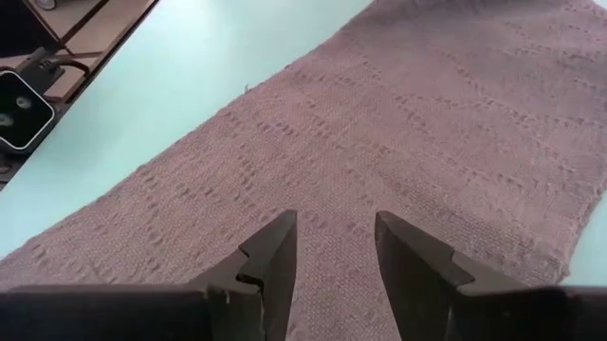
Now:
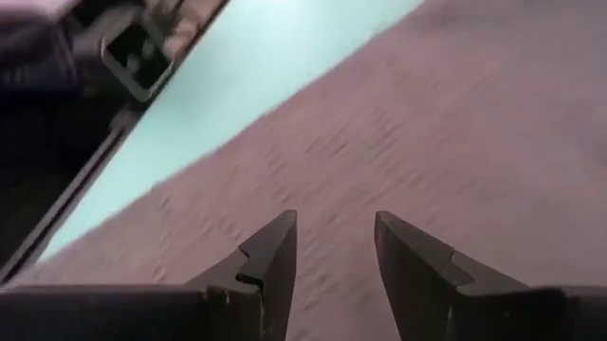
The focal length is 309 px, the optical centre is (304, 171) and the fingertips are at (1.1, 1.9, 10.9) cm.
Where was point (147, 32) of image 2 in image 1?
[24, 83]
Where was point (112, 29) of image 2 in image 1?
out of view
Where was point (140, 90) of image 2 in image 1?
[18, 142]
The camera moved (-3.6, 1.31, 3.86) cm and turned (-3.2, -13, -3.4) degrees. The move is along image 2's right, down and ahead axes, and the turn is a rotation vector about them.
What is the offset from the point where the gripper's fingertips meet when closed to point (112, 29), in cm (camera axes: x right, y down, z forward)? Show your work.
Same point in image 1: out of view, so can't triangulate
Estimated depth ≈ 19.6 cm
Right of the camera ≈ -12.4 cm
Down from the camera ≈ -9.2 cm
Offset = (right, down, depth) - fingertips = (-12.4, -9.2, 19.6) - (1.1, 1.9, 10.9) = (-13.5, -11.1, 8.7) cm
Is that point where the fingertips would close? no
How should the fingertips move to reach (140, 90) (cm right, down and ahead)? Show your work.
Same point in image 1: (18, 142)
Lens distortion: small
Without the rotation = (18, 142) rotated by (3.2, 13, 3.4) degrees = (128, 118)
Shift in y = 118 - 90 = 28 px
Pixels from centre = 118 - 171 = -53 px
Depth = (focal length · move down - pixels from centre · move ahead) / shift = (309 · 1.31 - (-53) · 3.86) / 28 = (404.79 - (-204.58)) / 28 = 609.37 / 28 = 21.8 cm
Right of the camera ≈ -11.7 cm
Down from the camera ≈ -5.8 cm
Offset = (right, down, depth) - fingertips = (-11.7, -5.8, 21.8) - (1.1, 1.9, 10.9) = (-12.8, -7.7, 10.9) cm
Is that point where the fingertips would close? no
